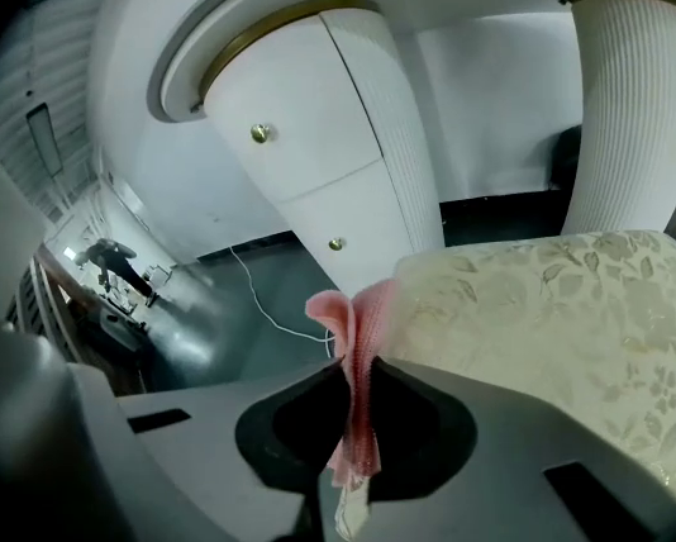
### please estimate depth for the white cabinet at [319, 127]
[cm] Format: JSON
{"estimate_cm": 22.2}

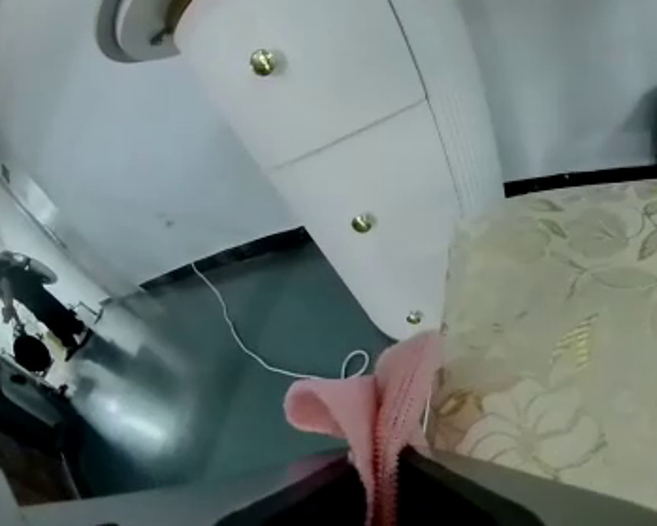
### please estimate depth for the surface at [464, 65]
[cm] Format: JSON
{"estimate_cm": 32.4}

